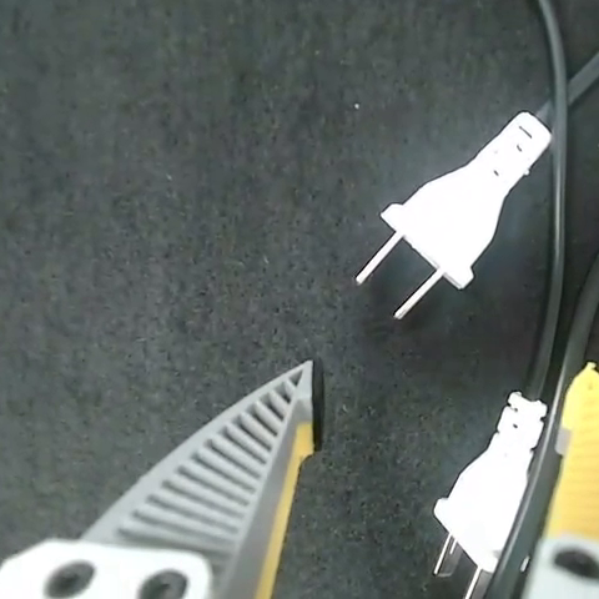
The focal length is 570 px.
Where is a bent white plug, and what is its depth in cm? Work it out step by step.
Location: (477, 514)
Edge pixels: (456, 481), (518, 506)
Apparent size = √((518 − 456)² + (506 − 481)²) = 67 px
True size ≈ 1.5 cm
Depth = focal length × true size ÷ apparent size = 570 × 1.5 ÷ 67 = 12.8 cm
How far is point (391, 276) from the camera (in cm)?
13.6
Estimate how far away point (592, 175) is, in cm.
12.9
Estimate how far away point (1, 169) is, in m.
0.136
